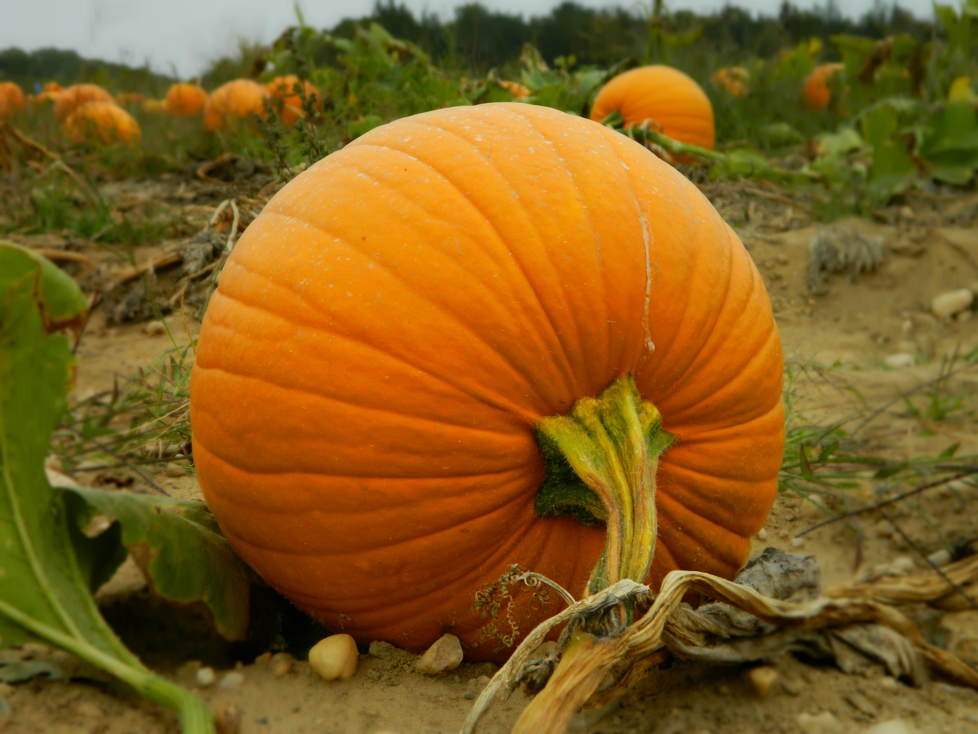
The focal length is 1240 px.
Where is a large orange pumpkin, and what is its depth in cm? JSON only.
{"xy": [470, 362], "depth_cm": 62.5}
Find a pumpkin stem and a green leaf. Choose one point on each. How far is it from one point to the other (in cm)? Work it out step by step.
Pumpkin stem: at (608, 475), depth ≈ 61.9 cm
Green leaf: at (176, 552), depth ≈ 63.3 cm
Difference across the image ≈ 22.3 cm
Depth difference = 63.3 − 61.9 = 1.4 cm
Distance = √(difference across the image² + depth difference²) = √(22.3² + 1.4²) = 22.3 cm
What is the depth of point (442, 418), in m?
0.626
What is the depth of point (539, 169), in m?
0.659
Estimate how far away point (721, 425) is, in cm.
68.4
